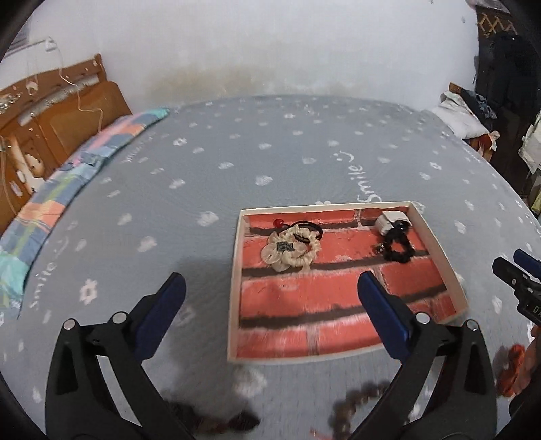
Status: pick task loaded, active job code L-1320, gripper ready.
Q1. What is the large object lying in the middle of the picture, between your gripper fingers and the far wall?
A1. It is a shallow rectangular tray with a pale rim.

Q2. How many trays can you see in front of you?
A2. There is one tray.

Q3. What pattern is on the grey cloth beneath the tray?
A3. Small pale flowers

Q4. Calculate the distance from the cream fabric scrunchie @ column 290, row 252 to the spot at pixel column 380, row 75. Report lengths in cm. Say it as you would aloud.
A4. One hundred forty-six centimetres.

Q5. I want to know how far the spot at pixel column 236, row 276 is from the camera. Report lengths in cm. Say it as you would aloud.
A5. Twenty-six centimetres.

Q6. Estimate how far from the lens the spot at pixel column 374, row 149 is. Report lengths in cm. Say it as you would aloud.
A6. Fifty-seven centimetres.

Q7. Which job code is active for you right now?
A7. The active job code is L-1320.

